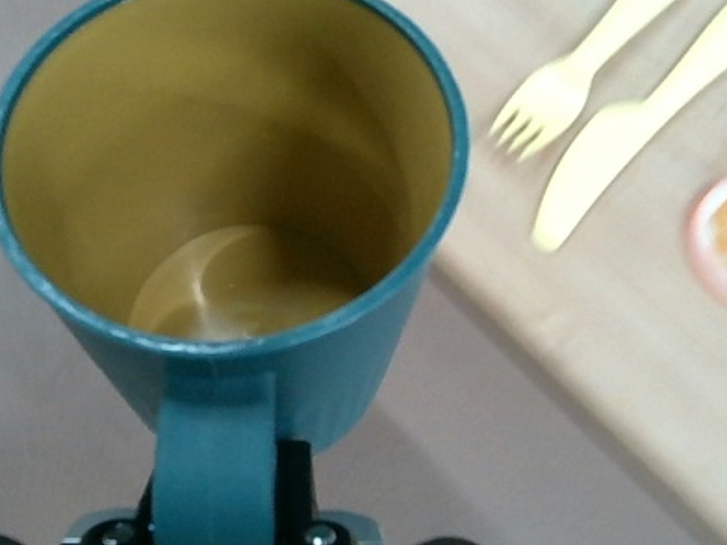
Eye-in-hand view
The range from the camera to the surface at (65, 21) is 4.9 inches.
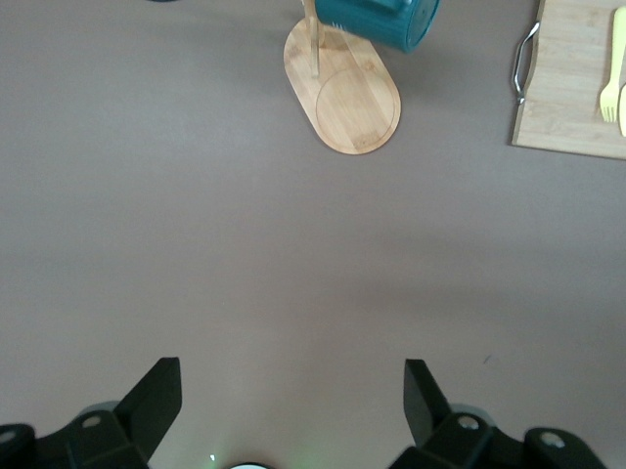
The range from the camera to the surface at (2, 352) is 25.8 inches.
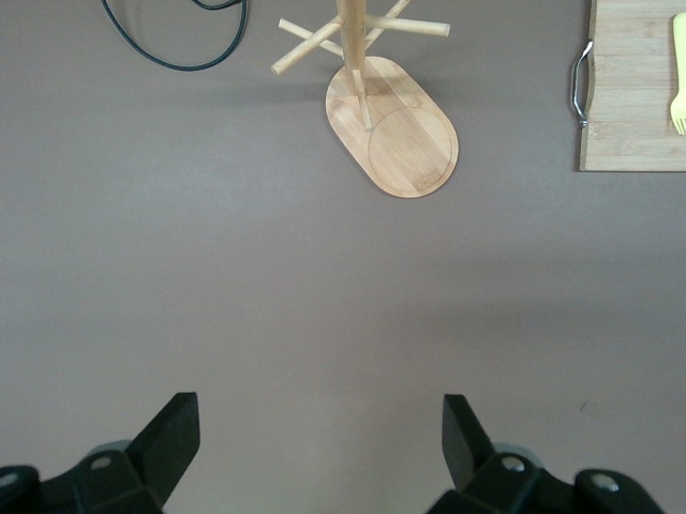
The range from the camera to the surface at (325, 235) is 24.6 inches.
